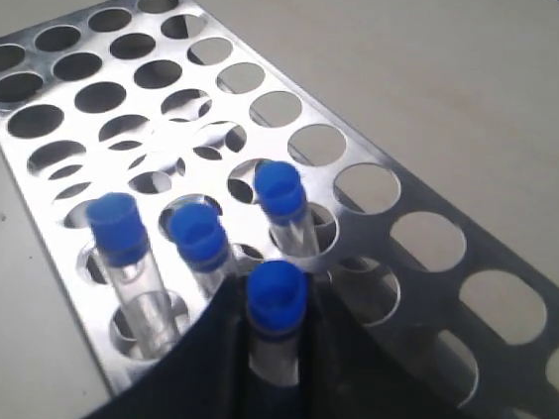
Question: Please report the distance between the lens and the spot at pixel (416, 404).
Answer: 6.9cm

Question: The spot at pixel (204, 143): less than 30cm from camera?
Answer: yep

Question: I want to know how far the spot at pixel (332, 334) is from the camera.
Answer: 9.0cm

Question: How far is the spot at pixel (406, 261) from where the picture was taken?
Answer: 14.5cm

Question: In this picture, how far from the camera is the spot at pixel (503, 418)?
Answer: 12.0cm

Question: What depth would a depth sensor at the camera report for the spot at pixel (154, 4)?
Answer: 24.6cm

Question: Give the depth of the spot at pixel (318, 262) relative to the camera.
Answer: 14.5cm

